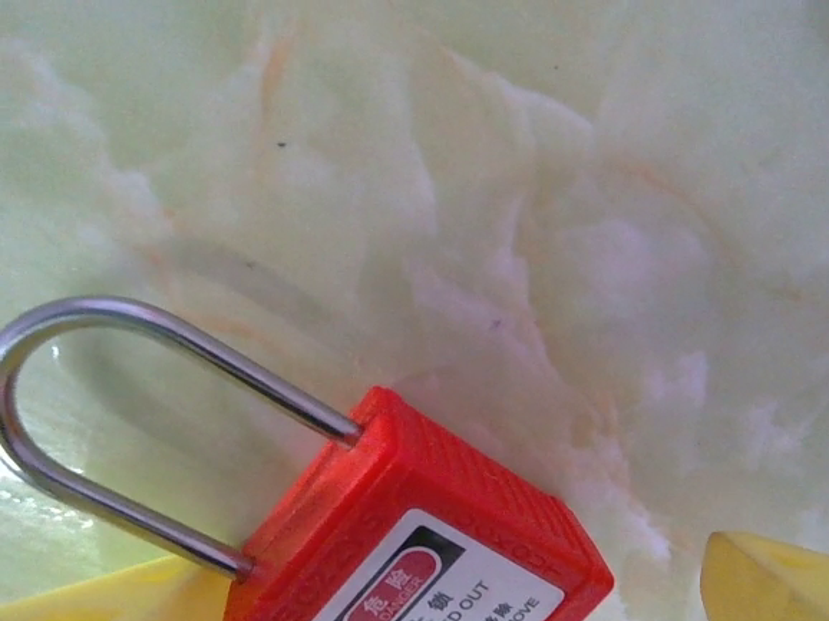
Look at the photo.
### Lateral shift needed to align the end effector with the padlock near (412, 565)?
left: 0.9 cm

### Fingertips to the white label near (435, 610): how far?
1.2 cm

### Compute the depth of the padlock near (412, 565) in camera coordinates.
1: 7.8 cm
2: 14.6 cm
1

